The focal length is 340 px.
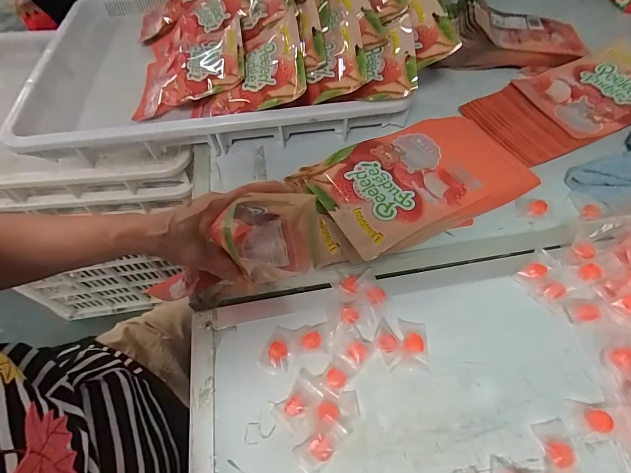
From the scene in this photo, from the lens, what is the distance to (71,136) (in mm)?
492

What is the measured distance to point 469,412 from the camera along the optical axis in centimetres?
34.8

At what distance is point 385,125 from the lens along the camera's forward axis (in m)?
0.57

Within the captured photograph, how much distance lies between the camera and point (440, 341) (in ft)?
1.27

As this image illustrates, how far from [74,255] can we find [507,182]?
1.731 ft

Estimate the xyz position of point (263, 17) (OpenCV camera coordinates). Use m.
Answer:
(-0.087, -0.371, 0.578)

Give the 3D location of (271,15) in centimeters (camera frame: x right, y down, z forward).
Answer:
(-7.2, -36.4, 56.3)

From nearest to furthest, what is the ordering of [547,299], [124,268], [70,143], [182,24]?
[547,299] < [70,143] < [182,24] < [124,268]

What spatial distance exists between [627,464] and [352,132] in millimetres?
522

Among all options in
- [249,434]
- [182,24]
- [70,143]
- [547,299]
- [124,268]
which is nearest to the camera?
[249,434]

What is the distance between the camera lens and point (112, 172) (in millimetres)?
595

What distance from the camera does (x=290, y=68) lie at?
20.00 inches

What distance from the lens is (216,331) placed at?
1.316 feet

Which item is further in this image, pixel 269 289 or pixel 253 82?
pixel 253 82

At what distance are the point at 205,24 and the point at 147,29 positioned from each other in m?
0.19

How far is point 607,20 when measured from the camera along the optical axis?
79.4cm

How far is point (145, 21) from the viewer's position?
75.6 centimetres

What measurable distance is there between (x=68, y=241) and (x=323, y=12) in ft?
1.78

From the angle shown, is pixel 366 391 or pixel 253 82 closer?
pixel 366 391

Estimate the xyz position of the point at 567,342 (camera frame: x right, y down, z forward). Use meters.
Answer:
(0.280, 0.117, 0.379)

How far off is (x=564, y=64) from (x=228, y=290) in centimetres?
68.7

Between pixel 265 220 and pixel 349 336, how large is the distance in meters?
0.16
